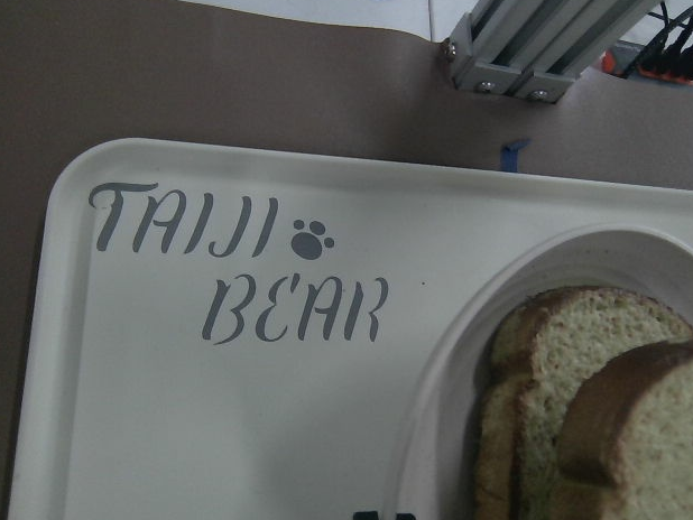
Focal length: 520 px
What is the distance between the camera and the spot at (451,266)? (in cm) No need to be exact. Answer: 26 centimetres
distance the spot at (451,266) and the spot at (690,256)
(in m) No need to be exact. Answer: 0.10 metres
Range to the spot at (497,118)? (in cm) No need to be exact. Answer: 29 centimetres
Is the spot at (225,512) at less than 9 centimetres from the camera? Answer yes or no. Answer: No
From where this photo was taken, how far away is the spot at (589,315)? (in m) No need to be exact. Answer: 0.17 metres
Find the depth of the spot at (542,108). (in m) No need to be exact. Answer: 0.30 metres
